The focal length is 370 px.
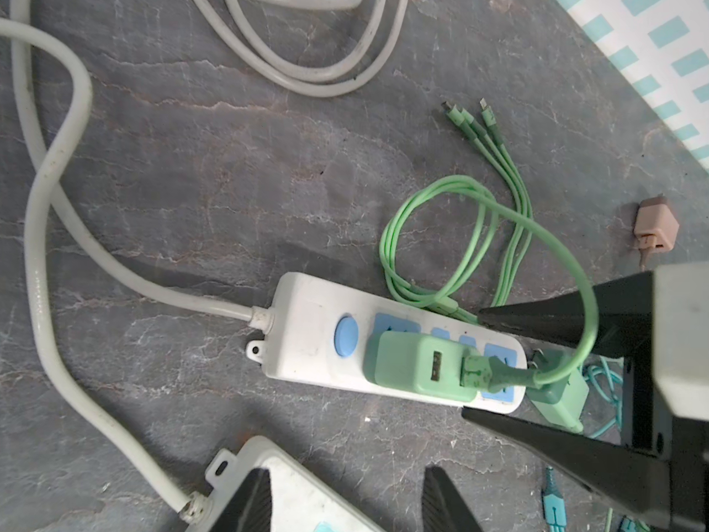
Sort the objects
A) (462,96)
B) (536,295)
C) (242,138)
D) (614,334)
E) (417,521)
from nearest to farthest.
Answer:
(614,334), (242,138), (417,521), (462,96), (536,295)

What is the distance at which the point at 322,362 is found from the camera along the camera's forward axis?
19.0cm

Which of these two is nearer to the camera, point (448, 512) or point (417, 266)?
point (448, 512)

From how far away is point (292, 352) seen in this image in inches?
7.17

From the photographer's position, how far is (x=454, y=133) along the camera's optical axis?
0.993 ft

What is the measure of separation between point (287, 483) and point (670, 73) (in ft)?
2.092

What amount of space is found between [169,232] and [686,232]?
62.9 centimetres

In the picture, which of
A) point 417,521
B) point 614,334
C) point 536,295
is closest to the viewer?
point 614,334

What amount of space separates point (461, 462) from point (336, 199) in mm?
198

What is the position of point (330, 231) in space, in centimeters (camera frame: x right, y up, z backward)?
(-1.6, 2.0, -23.5)

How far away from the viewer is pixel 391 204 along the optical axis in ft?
0.861

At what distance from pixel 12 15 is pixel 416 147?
230 millimetres

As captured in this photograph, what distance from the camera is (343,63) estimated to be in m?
0.223

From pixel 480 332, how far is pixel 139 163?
0.734 feet

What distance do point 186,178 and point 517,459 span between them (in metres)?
0.308

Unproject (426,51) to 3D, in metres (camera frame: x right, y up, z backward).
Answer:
(0.055, 0.156, -0.296)

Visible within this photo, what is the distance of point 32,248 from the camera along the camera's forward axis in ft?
0.475

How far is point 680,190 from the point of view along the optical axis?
515 millimetres

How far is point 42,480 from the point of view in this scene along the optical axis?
0.151 metres

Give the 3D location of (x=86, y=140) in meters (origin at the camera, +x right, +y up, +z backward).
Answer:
(-0.127, 0.056, -0.174)

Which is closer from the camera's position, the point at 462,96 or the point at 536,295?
the point at 462,96

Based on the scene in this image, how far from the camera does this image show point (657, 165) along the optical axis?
0.485 meters

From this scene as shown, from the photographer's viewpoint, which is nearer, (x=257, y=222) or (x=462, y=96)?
(x=257, y=222)
